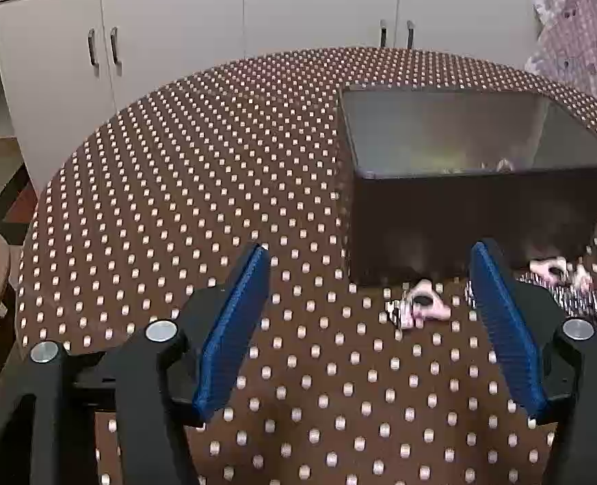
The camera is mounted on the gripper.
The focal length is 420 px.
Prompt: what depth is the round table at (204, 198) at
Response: 265 mm

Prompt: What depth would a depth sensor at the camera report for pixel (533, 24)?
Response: 886 mm

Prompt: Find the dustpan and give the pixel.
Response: No dustpan in view, so I can't say.

